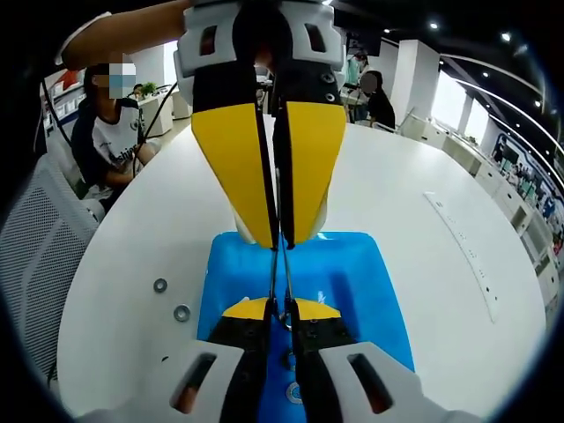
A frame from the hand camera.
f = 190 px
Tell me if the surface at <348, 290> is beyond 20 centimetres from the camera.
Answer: no
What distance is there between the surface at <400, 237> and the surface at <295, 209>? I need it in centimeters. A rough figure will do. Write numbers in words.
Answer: twenty-one centimetres
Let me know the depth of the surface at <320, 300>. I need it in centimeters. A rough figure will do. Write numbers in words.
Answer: fifteen centimetres
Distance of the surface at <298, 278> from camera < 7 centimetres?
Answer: no
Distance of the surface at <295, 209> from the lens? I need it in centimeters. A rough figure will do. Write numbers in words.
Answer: six centimetres
